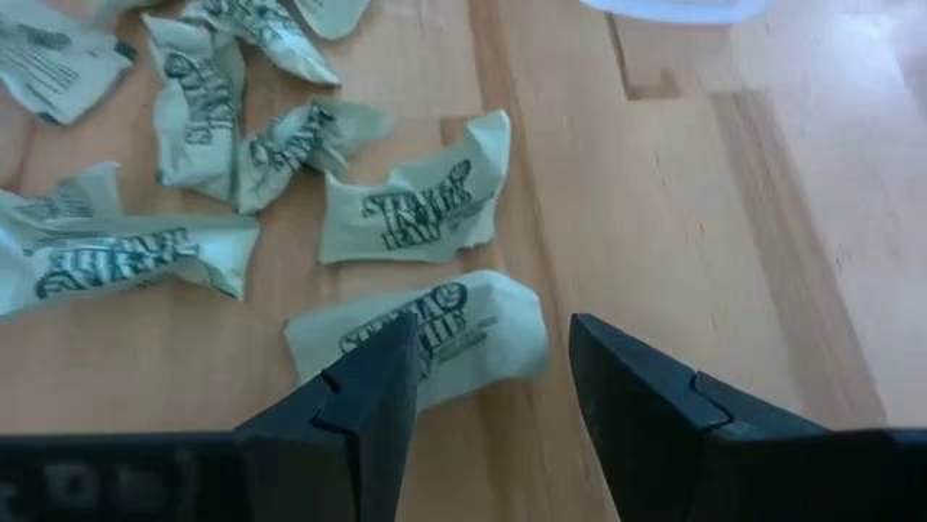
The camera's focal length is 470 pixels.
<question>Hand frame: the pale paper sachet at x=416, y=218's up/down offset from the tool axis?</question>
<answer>Up 2.3 cm</answer>
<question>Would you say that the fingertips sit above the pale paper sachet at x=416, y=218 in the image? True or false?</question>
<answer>False</answer>
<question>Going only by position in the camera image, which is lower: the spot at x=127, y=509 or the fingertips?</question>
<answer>The spot at x=127, y=509</answer>
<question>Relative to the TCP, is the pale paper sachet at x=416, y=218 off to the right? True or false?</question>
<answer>False</answer>
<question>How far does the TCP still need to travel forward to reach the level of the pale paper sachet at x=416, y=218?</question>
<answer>About 2.2 cm</answer>
